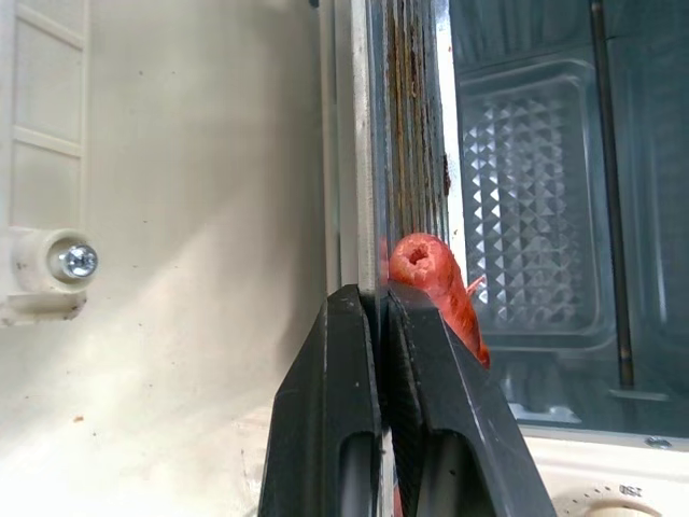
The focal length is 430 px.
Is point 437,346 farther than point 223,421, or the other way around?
point 223,421

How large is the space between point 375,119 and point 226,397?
16.6 cm

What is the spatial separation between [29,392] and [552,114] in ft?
1.46

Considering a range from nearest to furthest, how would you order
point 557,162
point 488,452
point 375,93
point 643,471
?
point 488,452 → point 375,93 → point 643,471 → point 557,162

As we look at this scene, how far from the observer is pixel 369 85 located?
0.09 m

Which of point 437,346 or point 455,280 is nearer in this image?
point 437,346

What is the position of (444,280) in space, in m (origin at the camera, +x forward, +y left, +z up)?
(0.095, -0.023, -0.005)

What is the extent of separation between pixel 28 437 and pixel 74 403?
0.01 meters

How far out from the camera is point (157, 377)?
0.17 meters

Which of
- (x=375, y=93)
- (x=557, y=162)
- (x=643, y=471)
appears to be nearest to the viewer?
(x=375, y=93)

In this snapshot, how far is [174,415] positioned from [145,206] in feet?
0.29

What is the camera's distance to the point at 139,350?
0.17 meters

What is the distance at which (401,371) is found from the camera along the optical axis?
2.67 inches

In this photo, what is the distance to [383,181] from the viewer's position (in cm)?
9.6

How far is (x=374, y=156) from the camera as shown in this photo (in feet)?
0.29

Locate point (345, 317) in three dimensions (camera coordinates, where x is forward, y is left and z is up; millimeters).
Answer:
(78, -1, -11)

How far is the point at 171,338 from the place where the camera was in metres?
0.18

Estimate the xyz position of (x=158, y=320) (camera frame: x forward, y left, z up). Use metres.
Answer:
(0.176, 0.075, -0.026)

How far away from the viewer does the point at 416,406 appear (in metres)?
0.06

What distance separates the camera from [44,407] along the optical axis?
0.13 metres

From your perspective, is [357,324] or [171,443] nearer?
[357,324]

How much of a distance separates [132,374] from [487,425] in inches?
5.65
